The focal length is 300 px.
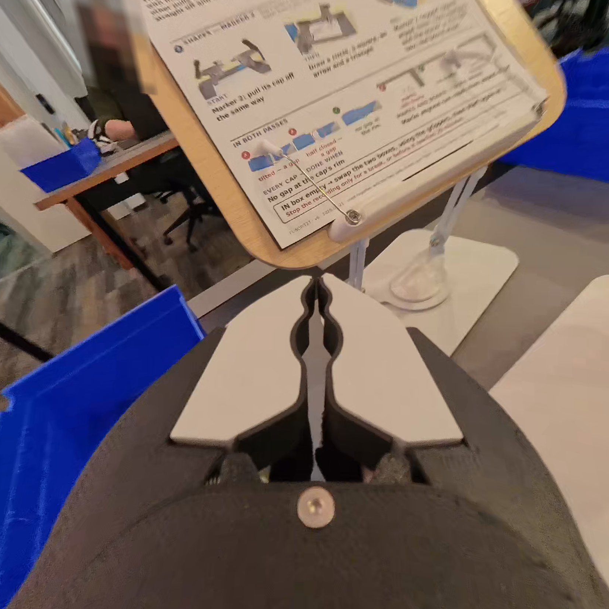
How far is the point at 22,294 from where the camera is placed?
2.853 metres

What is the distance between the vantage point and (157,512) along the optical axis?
0.050m

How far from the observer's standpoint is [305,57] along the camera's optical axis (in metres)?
0.244

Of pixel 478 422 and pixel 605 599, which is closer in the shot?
pixel 605 599

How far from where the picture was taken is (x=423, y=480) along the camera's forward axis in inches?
2.24

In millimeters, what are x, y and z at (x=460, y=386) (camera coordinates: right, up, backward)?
(39, -21, -73)

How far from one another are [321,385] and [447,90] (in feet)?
1.006

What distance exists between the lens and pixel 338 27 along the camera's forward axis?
9.82 inches

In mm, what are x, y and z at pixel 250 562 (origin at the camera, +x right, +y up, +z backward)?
(-8, -37, -44)

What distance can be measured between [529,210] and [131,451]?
1.749ft

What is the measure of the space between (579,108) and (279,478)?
0.577 meters

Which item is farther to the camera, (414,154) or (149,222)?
(149,222)

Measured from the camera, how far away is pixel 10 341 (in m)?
1.363

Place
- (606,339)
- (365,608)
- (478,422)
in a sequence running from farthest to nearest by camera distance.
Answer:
(606,339)
(478,422)
(365,608)

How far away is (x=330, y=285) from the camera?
0.115 m

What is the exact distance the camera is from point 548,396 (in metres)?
0.250

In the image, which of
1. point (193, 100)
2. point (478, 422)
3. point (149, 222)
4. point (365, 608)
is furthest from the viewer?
point (149, 222)

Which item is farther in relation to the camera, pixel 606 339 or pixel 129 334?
pixel 129 334

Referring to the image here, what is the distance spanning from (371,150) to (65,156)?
1.416 meters

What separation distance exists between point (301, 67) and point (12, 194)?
3993mm

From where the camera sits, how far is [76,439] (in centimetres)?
36.9

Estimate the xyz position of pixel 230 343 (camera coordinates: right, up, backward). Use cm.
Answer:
(-2.1, -1.1, -8.9)

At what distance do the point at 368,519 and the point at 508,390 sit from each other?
28.3 centimetres
